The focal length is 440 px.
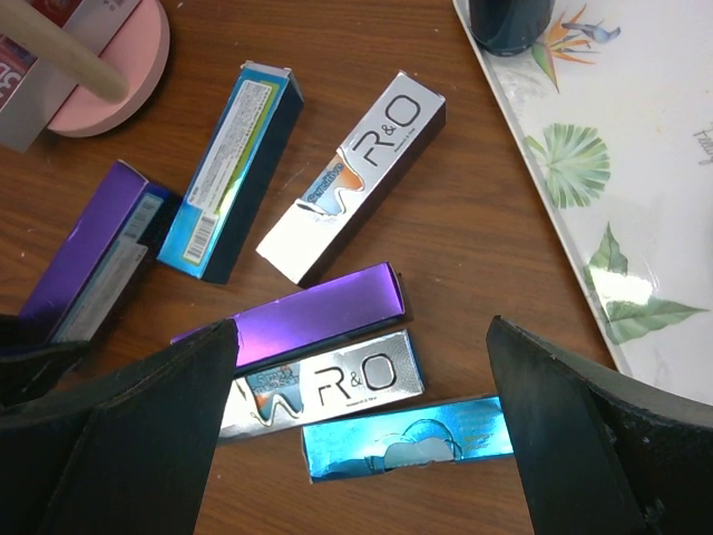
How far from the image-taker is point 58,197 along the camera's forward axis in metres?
0.453

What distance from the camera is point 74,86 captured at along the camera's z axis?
0.427m

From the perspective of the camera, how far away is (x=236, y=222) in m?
0.378

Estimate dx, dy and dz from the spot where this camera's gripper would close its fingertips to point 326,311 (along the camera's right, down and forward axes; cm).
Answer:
(-2.7, 0.9, 17.5)

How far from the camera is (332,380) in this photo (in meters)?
0.324

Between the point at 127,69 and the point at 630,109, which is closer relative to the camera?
the point at 630,109

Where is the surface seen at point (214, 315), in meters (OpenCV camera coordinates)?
(-0.136, 0.038, 0.396)

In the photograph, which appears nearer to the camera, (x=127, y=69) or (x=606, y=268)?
(x=606, y=268)

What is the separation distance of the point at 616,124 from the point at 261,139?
0.937 feet

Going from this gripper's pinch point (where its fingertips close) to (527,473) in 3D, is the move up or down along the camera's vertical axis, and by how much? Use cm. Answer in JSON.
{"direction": "down", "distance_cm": 3.4}

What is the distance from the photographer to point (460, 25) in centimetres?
38.6

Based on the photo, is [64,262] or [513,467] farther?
[64,262]

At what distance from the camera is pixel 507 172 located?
0.359m

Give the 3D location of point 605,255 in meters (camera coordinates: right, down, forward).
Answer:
(0.181, -0.014, 0.328)

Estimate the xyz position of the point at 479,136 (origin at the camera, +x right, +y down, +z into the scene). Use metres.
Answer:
(0.096, -0.116, 0.368)

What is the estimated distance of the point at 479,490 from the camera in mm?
328

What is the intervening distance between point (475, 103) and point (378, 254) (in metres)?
0.154

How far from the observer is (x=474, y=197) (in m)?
0.361

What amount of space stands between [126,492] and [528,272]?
1.039 ft

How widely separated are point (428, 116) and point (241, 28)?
235 millimetres

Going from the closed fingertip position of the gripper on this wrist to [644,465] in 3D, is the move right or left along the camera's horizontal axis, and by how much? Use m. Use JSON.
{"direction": "right", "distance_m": 0.043}

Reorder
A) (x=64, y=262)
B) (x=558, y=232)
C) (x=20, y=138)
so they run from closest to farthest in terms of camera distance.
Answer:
(x=558, y=232) < (x=64, y=262) < (x=20, y=138)

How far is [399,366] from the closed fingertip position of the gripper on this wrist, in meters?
0.175

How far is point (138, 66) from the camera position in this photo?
0.419 m

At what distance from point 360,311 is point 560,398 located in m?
0.230

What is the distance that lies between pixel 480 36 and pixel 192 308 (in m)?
0.341

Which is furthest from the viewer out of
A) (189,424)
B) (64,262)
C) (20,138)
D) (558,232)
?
(20,138)
